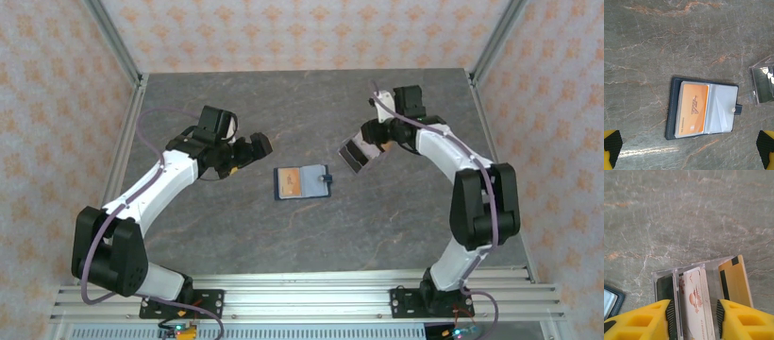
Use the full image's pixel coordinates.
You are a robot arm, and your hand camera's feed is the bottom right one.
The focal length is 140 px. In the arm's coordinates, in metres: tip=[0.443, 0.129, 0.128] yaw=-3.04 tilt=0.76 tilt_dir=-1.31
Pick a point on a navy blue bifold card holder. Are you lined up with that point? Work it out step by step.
Navy blue bifold card holder: pixel (604, 299)
Going straight down, the gripper lands at: (702, 302)
Offset right in the image ≈ -0.150 m
Offset up in the image ≈ 0.001 m
Image right, in the arm's axes = (cos(yaw), sin(yaw)) = (cos(-3.04), sin(-3.04)) = (-0.995, -0.101)
Image up, in the arm's axes = (-sin(yaw), cos(yaw)) = (0.101, -0.995)
Move = offset right × image right + offset up × image up = -0.150 × (-0.995, -0.101) + 0.001 × (0.101, -0.995) = (0.149, 0.014) m
New position = tip + move = (0.443, 0.129) + (0.149, 0.014) = (0.592, 0.143) m
Distance to move = √(0.149² + 0.014²) = 0.150 m
Lined up (within 0.02 m)? 0.150 ≥ 0.02, so no
